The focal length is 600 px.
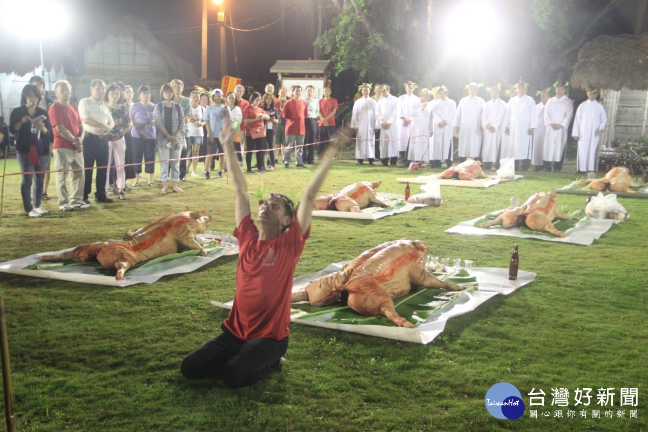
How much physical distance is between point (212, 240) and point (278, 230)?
372cm

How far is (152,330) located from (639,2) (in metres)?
18.6

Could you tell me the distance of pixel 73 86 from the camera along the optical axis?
77.0 ft

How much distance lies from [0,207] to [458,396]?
5347 millimetres

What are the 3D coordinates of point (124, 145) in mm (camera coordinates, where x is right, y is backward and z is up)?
(-3715, -11141, 1312)

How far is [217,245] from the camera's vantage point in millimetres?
7500

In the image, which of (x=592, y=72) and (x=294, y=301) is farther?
(x=592, y=72)

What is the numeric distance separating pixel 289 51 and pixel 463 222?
1887cm

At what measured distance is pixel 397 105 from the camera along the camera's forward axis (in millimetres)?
17766

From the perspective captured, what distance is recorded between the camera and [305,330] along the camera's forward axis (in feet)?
16.1

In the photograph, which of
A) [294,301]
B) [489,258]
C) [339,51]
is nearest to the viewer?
[294,301]

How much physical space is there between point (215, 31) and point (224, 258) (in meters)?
21.9

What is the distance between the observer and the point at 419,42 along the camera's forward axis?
20531 mm

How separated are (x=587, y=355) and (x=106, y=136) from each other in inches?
342

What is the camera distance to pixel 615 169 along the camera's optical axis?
491 inches

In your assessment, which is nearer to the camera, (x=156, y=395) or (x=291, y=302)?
(x=156, y=395)

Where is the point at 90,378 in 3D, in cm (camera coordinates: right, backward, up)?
(-156, -399, -109)

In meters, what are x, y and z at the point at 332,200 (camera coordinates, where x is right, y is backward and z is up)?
(0.14, -9.94, 0.26)

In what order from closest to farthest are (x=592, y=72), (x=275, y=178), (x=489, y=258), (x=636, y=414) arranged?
(x=636, y=414)
(x=489, y=258)
(x=275, y=178)
(x=592, y=72)

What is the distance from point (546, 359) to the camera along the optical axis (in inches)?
171

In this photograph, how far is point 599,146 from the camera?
17.2m

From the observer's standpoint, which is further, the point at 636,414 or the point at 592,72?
the point at 592,72

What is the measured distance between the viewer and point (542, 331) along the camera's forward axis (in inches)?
192
